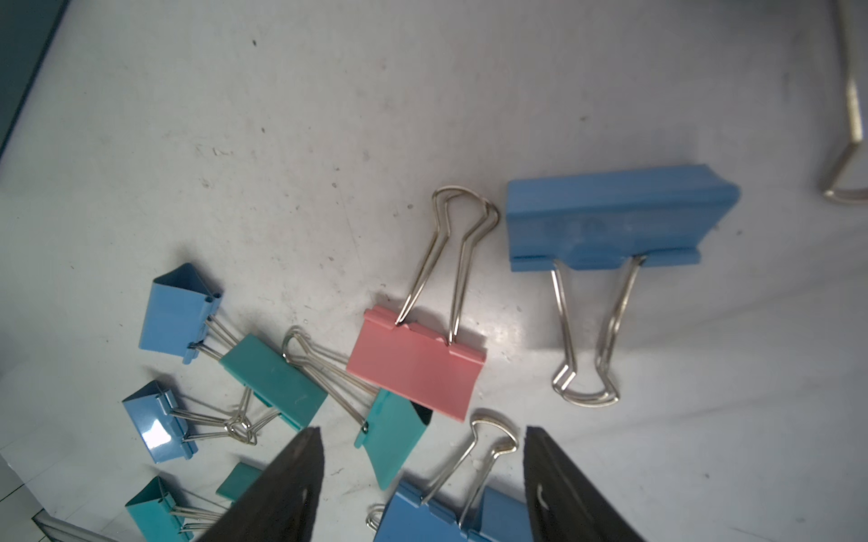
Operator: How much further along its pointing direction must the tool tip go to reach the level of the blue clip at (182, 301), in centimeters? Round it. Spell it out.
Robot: Six centimetres.
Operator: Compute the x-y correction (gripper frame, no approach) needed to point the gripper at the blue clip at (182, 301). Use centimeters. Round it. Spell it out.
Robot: Left by twelve centimetres, up by one centimetre.
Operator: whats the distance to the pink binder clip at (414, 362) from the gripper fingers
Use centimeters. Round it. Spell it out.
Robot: Three centimetres.
